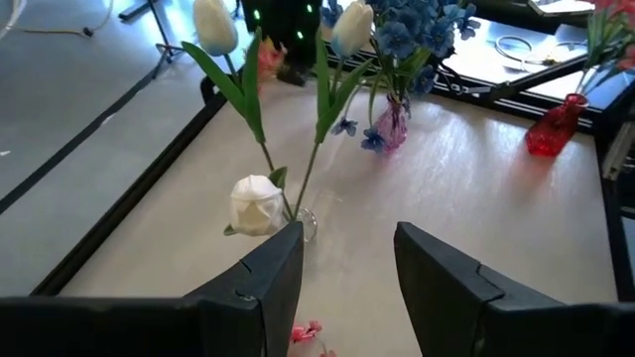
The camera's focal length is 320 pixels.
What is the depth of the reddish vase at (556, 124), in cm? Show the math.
Actual size: about 6.0 cm
Endpoints: (546, 113), (570, 138)
Apparent size = sqrt((570 - 546)^2 + (138 - 113)^2) = 35 px
Depth = focal length * actual size / apparent size = 320 * 6.0 / 35 = 54.9 cm
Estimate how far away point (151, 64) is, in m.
2.08
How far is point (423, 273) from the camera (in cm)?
8.0
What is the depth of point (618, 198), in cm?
54.1
